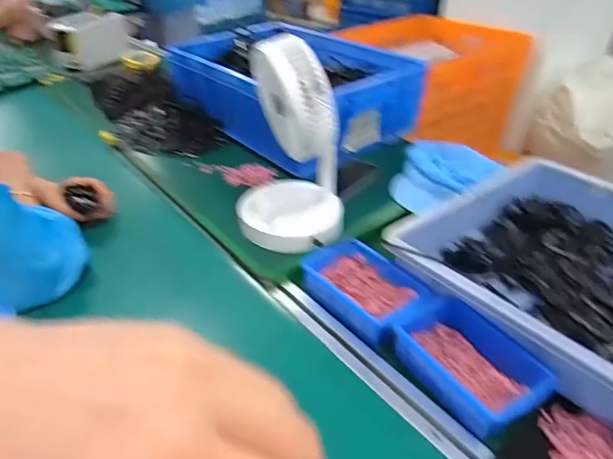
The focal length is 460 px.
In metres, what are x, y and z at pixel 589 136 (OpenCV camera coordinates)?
(0.835, -0.276, 1.417)

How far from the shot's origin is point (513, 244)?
2.222 feet

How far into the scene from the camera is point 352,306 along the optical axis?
0.571 m

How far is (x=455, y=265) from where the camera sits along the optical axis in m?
0.680

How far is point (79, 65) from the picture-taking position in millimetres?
1408

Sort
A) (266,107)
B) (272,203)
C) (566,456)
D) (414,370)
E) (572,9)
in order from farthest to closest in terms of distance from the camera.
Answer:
(572,9) → (272,203) → (266,107) → (414,370) → (566,456)

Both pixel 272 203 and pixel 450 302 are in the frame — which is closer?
pixel 450 302

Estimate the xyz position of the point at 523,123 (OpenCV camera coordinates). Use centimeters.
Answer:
(72.9, -35.8, 159.6)

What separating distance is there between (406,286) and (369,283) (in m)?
0.050

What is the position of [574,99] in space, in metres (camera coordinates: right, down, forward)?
(0.822, -0.402, 1.471)

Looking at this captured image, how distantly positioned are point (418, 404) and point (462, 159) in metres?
0.493

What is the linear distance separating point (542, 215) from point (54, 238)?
2.353 ft

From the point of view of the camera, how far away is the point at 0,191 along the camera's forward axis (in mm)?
537

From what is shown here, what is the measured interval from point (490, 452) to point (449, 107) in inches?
43.04

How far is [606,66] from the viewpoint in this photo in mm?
1396

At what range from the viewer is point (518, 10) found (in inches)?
72.05

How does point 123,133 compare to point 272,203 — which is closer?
point 272,203

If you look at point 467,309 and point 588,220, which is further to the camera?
point 588,220

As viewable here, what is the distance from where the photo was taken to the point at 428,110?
137.1 centimetres

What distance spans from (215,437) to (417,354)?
17.19 inches

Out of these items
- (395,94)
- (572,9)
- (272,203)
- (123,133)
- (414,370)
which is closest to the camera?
(414,370)

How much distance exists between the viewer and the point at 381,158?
2.841 feet

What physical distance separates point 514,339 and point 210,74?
2.567ft
